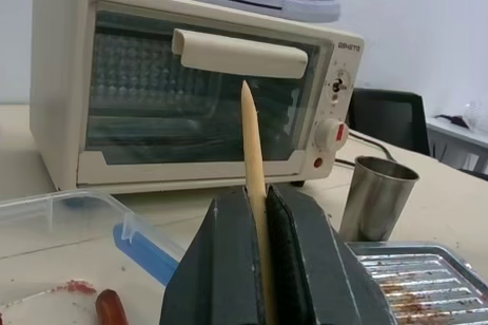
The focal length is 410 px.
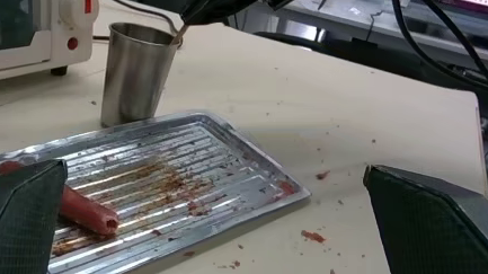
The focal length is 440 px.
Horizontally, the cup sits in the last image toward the left.
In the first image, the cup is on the right.
